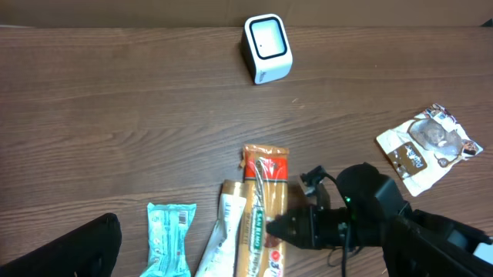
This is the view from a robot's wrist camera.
If this photo were printed on clear film and viewed from the front, would the package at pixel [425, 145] be on the right or left of the packet at pixel [170, 218]?
A) right B) left
A
Cropping away the half of the image with the package, which half would be kept, right or left?
A) right B) left
B
Which side of the packet at pixel [170, 218], left or right as the camera sees it, would you poke so that it slides farther from the white cube-shaped scanner?
A) left B) right
B
